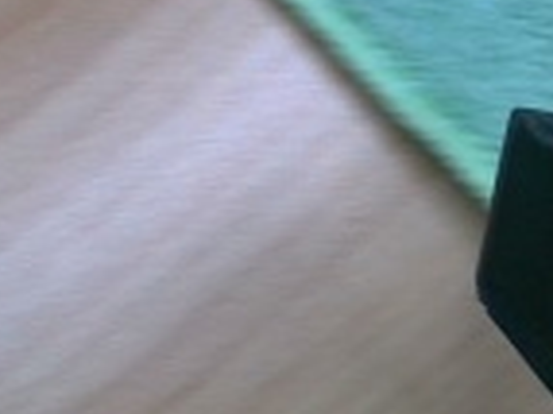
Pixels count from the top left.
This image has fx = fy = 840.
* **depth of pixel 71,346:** 11.2 cm
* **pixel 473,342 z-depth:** 12.2 cm
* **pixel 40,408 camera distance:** 10.8 cm
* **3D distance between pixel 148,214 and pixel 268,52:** 3.3 cm
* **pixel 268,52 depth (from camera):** 13.2 cm
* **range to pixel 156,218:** 12.0 cm
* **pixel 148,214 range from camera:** 12.0 cm
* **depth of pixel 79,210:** 11.8 cm
